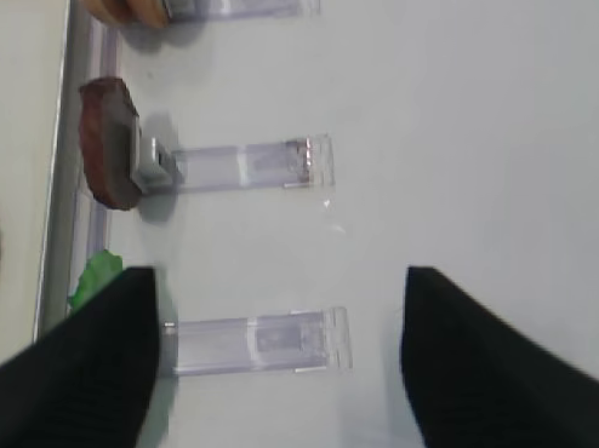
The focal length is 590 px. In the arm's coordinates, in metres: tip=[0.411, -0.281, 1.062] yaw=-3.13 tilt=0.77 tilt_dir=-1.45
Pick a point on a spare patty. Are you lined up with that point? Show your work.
Spare patty: pixel (107, 142)
Spot straight below the gripper: (319, 384)
Offset right in the picture ≈ -0.122 m
Offset up in the picture ≈ 0.133 m
Picture right, in the arm's axes = (cos(yaw), sin(yaw)) = (cos(-3.13), sin(-3.13)) = (-1.000, -0.012)
Picture up, in the arm's axes = (-sin(yaw), cos(yaw)) = (0.012, -1.000)
Move = offset right × picture right + offset up × picture up = -0.122 × (-1.000, -0.012) + 0.133 × (0.012, -1.000) = (0.124, -0.132) m
Goal = tip + move = (0.411, -0.281) + (0.124, -0.132) = (0.535, -0.413) m
Distance to move = √(0.124² + (-0.132)²) = 0.181 m
Lined up (within 0.02 m)? 0.181 ≥ 0.02, so no
